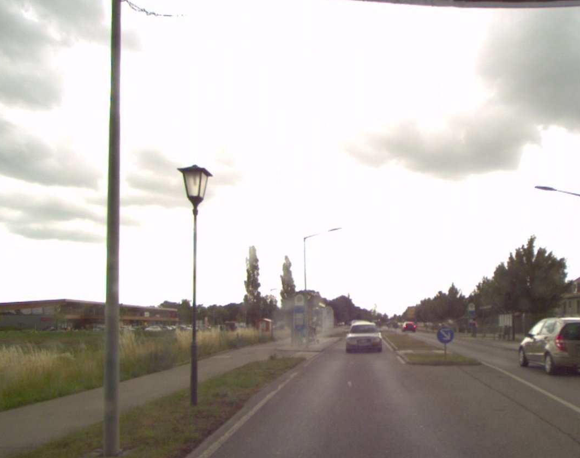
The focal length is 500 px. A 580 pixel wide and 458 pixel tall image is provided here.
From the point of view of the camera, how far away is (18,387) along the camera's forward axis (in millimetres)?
11063

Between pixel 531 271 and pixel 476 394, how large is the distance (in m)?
23.8

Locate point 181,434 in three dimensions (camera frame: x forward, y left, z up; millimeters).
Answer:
(6987, 1552, -2973)

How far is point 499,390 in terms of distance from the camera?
9.97 metres

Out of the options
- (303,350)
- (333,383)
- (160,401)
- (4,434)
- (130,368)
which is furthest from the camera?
(303,350)

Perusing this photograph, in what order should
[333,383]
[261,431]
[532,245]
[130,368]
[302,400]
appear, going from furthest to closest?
[532,245], [130,368], [333,383], [302,400], [261,431]

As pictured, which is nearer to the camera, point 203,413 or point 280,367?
point 203,413

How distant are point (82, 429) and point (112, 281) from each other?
11.2ft

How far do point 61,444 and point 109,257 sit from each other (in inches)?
122

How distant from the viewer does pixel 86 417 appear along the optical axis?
29.9 feet

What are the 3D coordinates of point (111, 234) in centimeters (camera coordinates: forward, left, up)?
(612, 203, -12)

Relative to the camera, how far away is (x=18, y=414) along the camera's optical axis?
32.9 feet

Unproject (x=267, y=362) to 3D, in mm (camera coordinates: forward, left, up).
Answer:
(18910, 816, -5199)

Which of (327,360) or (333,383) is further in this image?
(327,360)

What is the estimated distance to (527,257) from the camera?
3149 centimetres

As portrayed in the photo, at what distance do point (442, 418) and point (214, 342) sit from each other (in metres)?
19.3

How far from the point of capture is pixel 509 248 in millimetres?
32954

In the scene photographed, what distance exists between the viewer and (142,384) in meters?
14.2

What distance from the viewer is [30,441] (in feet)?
24.3

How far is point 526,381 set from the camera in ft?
37.4

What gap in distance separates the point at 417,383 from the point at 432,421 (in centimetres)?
456

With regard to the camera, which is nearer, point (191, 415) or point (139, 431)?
point (139, 431)

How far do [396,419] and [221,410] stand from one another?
3.26m
